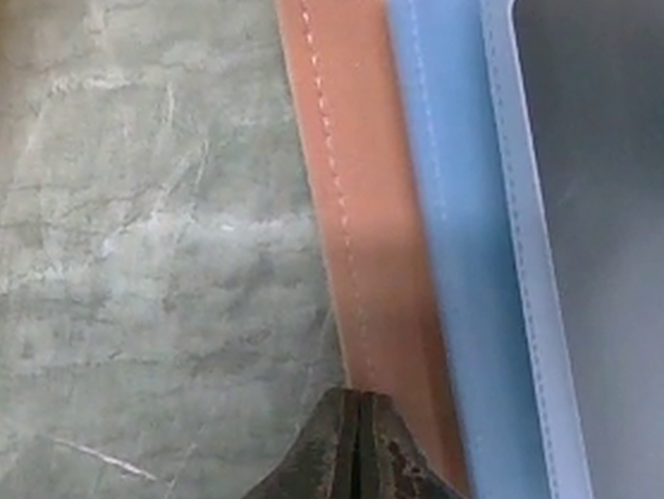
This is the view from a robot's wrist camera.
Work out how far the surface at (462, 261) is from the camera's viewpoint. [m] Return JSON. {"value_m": 0.15}
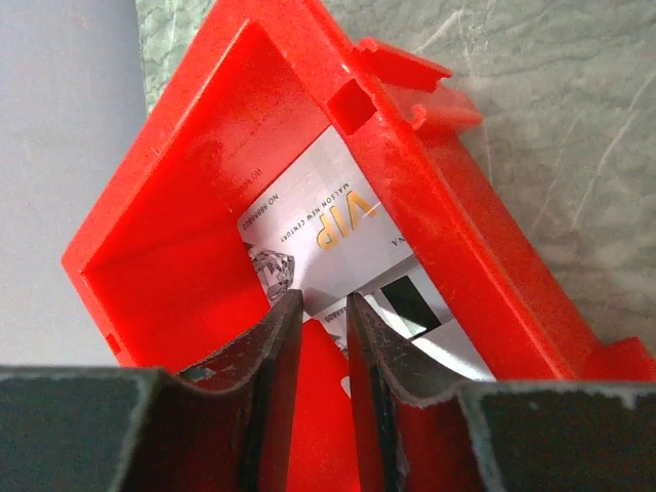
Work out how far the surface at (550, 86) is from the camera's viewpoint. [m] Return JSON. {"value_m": 0.12}
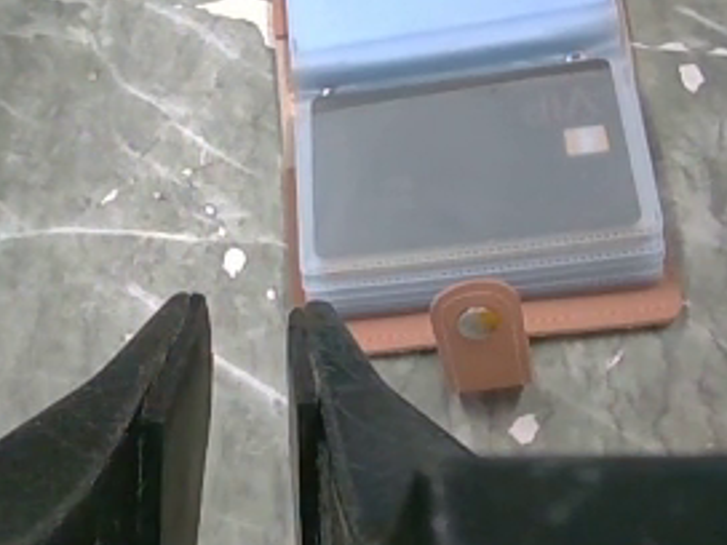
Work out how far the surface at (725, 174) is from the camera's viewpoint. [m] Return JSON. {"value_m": 0.29}
